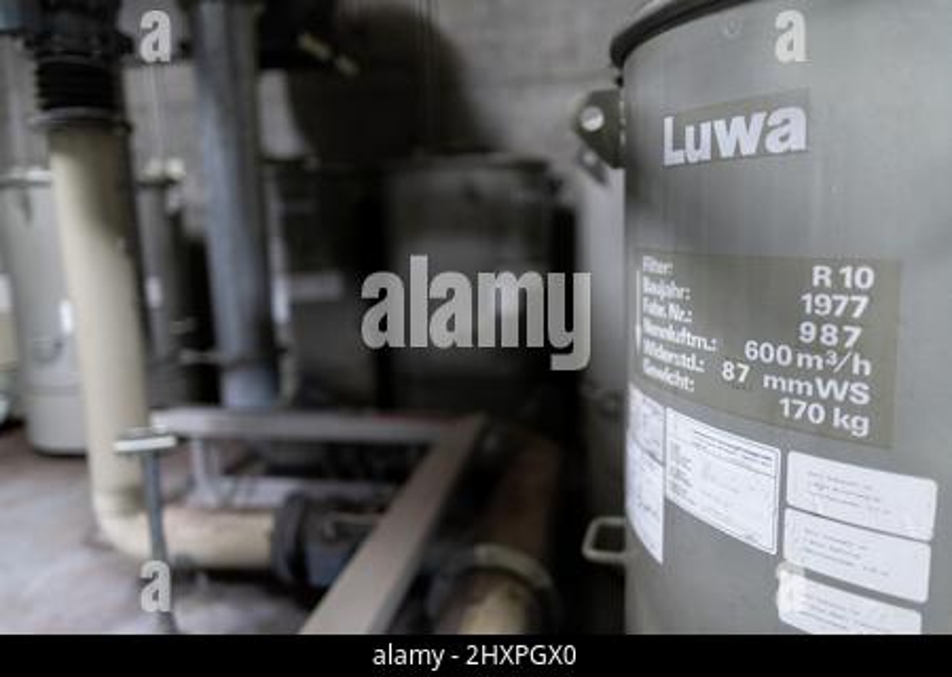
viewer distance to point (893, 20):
0.651 m
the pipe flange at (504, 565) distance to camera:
1.298 m
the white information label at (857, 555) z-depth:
0.700 m
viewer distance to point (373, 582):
1.147 m
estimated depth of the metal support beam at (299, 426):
1.873 m
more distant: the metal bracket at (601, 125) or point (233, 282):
point (233, 282)
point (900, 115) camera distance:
0.655 m
